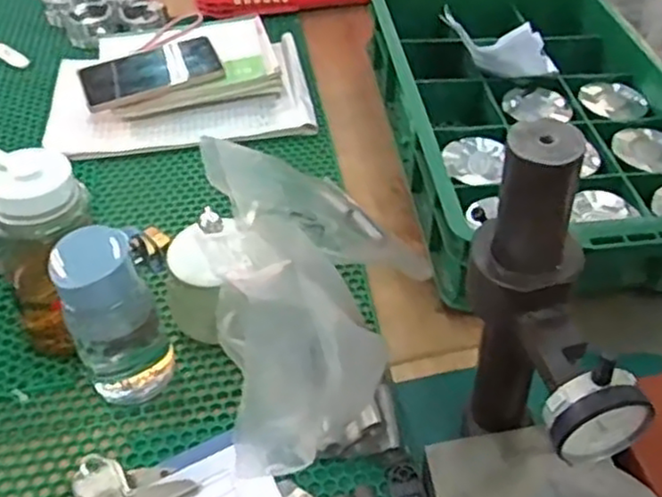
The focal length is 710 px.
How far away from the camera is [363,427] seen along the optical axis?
0.560 meters

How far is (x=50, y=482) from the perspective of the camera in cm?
57.8

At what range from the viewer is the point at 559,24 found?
0.966 metres

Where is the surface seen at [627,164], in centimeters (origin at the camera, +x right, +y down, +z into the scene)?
(33.0, -9.4, 75.6)

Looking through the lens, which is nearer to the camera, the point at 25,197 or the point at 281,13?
the point at 25,197

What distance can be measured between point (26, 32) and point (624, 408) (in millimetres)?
992

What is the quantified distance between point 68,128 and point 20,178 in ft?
1.117

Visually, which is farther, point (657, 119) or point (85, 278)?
point (657, 119)

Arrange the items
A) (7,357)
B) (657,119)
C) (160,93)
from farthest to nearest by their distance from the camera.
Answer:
(160,93), (657,119), (7,357)

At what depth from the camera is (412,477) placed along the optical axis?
54.8 centimetres

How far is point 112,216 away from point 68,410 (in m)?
0.239

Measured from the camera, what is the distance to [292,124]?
2.848 feet

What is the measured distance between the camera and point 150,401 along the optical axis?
621mm

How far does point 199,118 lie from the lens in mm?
888

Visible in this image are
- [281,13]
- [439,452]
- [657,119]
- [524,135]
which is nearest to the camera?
[524,135]

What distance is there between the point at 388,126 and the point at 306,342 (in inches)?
18.40

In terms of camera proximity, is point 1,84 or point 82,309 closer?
point 82,309

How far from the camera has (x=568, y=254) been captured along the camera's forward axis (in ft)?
1.357

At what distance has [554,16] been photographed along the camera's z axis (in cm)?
96.7

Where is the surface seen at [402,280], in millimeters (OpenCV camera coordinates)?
(70, 30, 685)

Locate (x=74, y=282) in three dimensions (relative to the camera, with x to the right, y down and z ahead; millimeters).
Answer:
(-186, 24, 539)

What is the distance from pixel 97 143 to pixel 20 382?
0.328 meters

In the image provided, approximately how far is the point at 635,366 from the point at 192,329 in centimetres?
41.0
